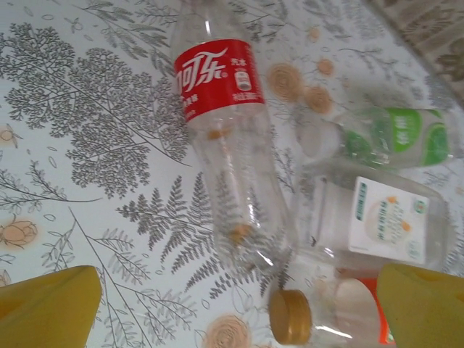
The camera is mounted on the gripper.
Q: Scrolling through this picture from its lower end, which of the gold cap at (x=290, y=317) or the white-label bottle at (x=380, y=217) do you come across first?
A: The gold cap.
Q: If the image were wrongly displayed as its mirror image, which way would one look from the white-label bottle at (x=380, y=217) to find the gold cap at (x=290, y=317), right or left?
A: Right.
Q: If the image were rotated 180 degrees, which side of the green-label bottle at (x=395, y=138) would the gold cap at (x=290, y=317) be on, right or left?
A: Right.
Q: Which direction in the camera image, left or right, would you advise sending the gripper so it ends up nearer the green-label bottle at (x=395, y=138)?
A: Right.
